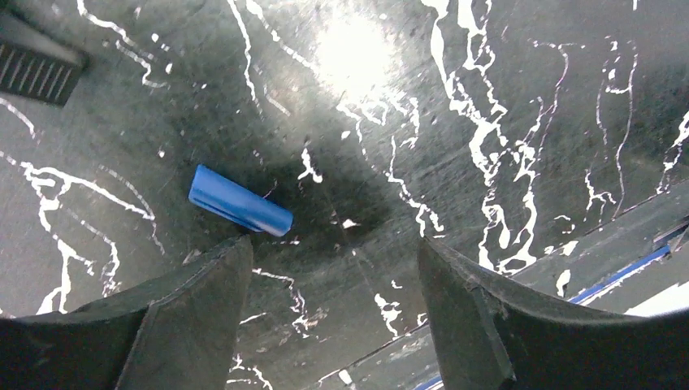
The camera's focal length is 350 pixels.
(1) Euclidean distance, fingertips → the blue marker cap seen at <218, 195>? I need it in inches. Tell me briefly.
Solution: Roughly 2.0 inches.
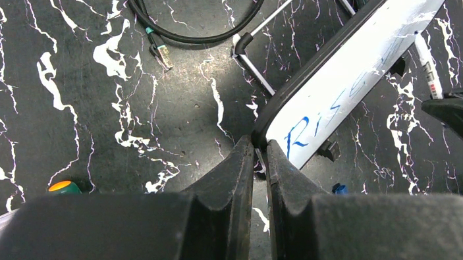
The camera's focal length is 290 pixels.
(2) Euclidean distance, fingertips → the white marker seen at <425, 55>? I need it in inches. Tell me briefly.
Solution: Roughly 8.7 inches.
